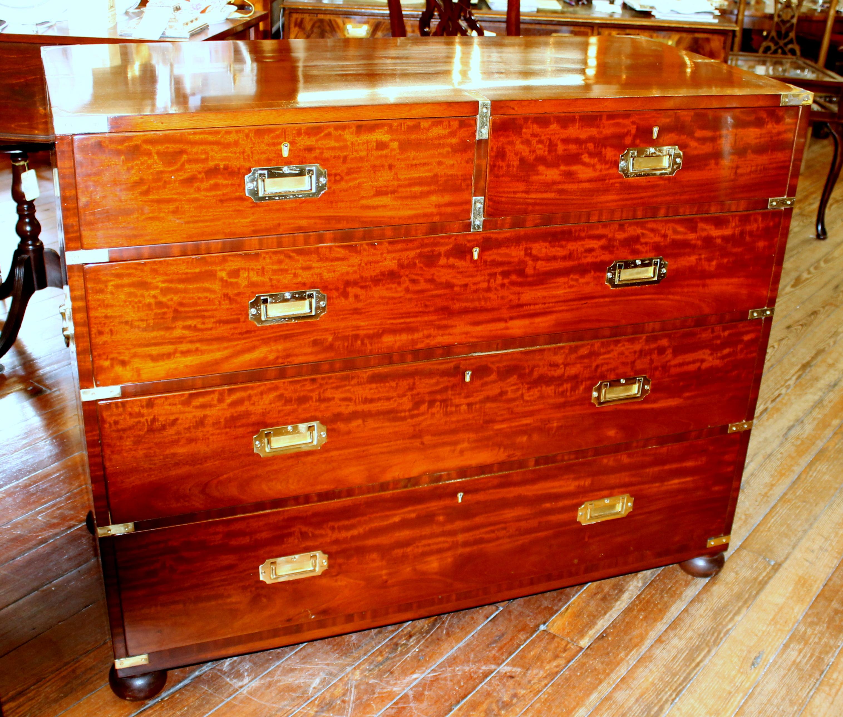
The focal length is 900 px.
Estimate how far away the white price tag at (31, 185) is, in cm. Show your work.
Endpoints: (26, 170), (33, 200)
Real size ~ 8.1 cm
Size in the image = sqrt((33 - 26)**2 + (200 - 170)**2) = 31 px
Depth = focal length * real size / size in the image = 900 * 8.1 / 31 = 235.2 cm
